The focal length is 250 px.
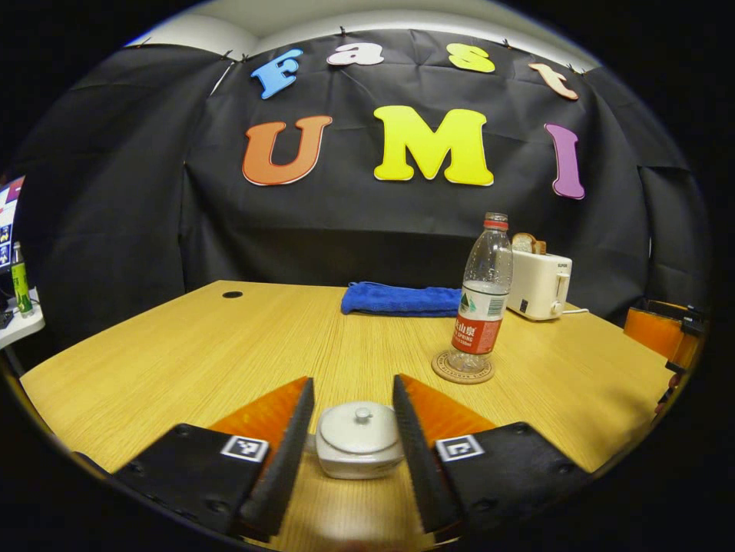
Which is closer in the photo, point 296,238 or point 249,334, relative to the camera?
point 249,334

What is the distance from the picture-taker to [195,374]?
226 millimetres

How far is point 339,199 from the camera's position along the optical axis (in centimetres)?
64.8

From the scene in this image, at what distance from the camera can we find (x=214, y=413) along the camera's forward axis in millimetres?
170

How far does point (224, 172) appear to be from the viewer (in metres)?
0.65

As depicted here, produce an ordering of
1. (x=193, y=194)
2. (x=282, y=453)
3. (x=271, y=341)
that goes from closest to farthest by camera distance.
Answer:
(x=282, y=453) → (x=271, y=341) → (x=193, y=194)

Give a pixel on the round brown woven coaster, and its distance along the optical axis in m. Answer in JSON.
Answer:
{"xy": [460, 377], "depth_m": 0.265}

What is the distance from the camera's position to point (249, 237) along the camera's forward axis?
0.69 metres

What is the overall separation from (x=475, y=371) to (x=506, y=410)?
3.29 inches

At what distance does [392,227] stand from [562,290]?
0.46 meters

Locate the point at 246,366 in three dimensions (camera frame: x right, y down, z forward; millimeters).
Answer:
(-156, 132, 269)

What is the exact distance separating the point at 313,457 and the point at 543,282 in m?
0.51

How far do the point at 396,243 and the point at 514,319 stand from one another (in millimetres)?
370

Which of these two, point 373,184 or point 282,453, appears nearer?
point 282,453

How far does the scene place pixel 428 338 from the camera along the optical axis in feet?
1.28

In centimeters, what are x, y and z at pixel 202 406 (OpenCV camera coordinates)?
(-16.8, 15.1, 17.5)

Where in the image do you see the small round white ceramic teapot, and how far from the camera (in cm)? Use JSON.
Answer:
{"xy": [360, 444], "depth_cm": 10.1}

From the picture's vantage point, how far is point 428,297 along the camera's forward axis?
540mm

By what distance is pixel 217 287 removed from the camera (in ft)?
2.07

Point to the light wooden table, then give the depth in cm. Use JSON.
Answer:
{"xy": [198, 360], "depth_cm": 25.6}

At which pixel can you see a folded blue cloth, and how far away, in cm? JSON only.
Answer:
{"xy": [401, 300], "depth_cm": 52.1}
